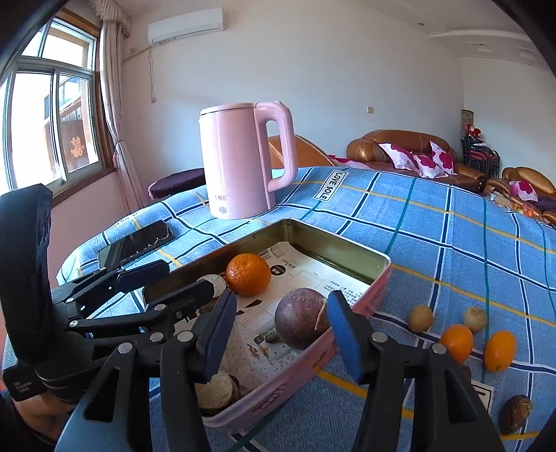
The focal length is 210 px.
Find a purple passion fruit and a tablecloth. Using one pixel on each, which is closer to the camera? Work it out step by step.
Purple passion fruit: at (301, 318), depth ≈ 13.7 cm
Tablecloth: at (434, 222), depth ≈ 27.4 cm
Comparison: 13.7 < 27.4
Answer: purple passion fruit
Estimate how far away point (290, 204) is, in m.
0.41
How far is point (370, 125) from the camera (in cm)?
225.4
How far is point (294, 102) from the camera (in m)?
1.97
